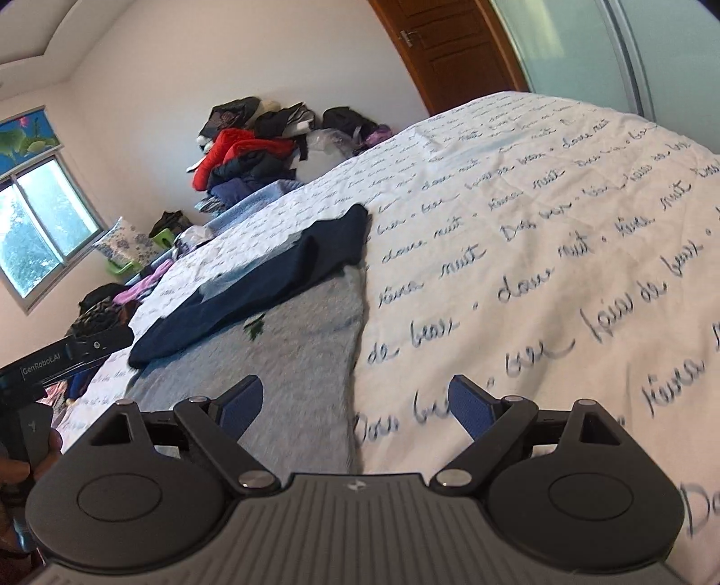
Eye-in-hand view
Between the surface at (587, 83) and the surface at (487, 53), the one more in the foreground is the surface at (587, 83).
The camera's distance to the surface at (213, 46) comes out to 1.90 m.
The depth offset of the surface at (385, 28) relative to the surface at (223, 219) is 0.65 m.
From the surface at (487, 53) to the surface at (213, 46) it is 2.12 m.
